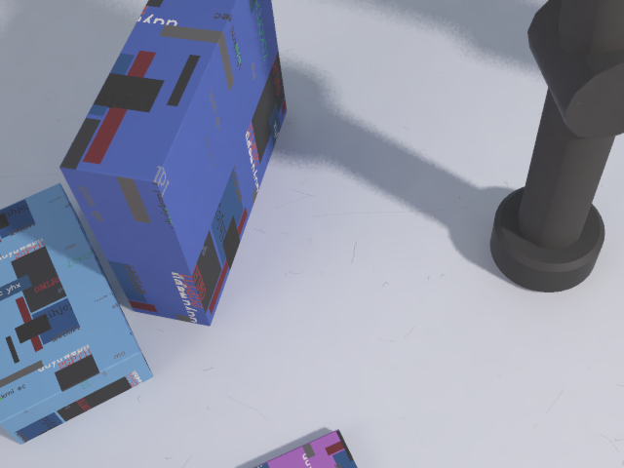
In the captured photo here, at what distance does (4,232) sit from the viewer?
589 mm

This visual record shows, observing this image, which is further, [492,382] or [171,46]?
[492,382]

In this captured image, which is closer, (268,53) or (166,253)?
(166,253)

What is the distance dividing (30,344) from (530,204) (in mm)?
340

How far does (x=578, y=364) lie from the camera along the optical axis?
1.776 ft

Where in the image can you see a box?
(180, 150)

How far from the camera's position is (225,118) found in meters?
0.54

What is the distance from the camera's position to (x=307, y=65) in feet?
2.36

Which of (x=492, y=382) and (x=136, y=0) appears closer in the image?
(x=492, y=382)

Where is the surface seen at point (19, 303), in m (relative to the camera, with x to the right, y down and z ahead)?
(-0.199, 0.047, 0.554)

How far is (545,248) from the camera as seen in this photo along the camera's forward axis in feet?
1.81

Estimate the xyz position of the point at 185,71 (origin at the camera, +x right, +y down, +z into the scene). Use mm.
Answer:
(-75, -97, 487)

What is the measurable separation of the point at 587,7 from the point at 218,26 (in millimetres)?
225

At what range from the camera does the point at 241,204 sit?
23.70 inches

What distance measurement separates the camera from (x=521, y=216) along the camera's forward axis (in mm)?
555

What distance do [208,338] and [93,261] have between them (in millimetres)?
97

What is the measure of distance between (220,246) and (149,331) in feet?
0.26

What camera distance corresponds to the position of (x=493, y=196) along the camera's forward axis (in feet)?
2.05
